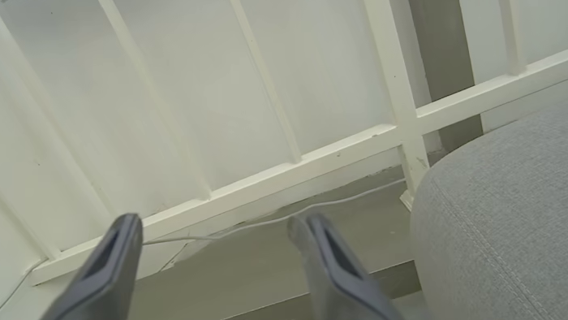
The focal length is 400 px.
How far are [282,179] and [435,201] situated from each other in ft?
1.222

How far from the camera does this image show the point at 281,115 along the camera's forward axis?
76.2 cm

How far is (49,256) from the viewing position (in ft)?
2.708

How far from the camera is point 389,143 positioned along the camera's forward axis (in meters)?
0.801

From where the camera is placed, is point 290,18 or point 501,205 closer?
point 501,205

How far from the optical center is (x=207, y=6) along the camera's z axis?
924 millimetres

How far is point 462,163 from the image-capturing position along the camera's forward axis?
0.466 m

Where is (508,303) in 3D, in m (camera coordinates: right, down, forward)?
(0.168, 0.109, 0.320)

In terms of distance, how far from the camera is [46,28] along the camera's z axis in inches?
34.21

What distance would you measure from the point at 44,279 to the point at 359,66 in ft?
2.992

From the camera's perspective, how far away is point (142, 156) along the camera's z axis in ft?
3.345

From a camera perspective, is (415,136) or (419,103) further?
(419,103)

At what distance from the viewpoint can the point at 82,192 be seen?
0.920 metres

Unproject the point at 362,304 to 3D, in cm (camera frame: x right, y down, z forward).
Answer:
(1.6, 2.9, 8.1)

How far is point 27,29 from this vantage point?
859 mm

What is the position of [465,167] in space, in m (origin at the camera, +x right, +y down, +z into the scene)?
(0.189, 0.010, 0.457)

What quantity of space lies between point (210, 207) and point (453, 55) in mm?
654

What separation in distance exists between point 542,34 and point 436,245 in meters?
0.678

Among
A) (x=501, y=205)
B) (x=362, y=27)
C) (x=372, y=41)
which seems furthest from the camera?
(x=362, y=27)

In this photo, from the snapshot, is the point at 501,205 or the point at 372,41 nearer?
the point at 501,205

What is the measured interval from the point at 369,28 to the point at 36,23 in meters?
0.738

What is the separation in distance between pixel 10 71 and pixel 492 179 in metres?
0.909

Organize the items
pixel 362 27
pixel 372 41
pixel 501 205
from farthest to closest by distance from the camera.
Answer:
1. pixel 362 27
2. pixel 372 41
3. pixel 501 205
